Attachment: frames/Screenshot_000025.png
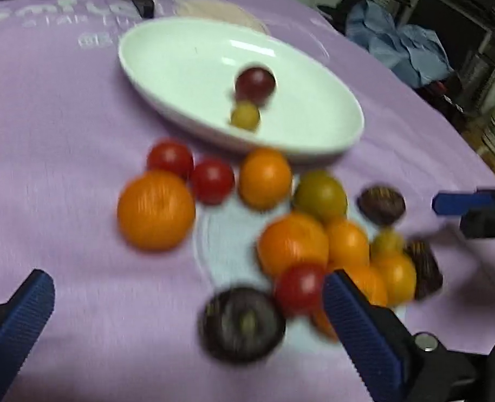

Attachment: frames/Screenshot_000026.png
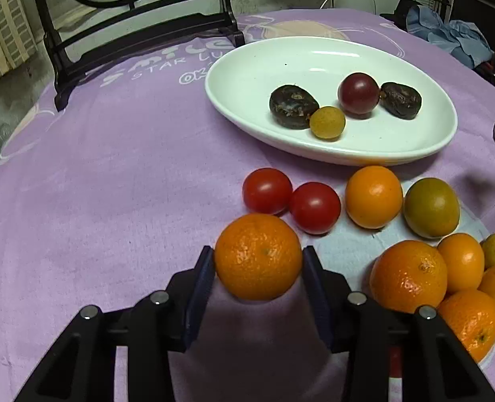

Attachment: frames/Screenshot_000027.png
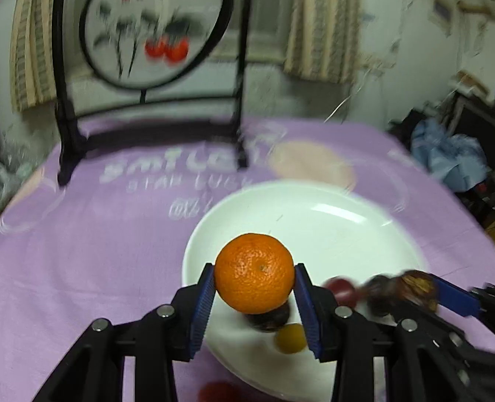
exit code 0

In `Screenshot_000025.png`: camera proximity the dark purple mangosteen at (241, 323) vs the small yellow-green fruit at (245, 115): The dark purple mangosteen
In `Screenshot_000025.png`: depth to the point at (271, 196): 216 millimetres
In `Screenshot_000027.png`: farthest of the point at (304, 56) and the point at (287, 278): The point at (304, 56)
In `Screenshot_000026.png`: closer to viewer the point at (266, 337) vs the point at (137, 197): The point at (266, 337)
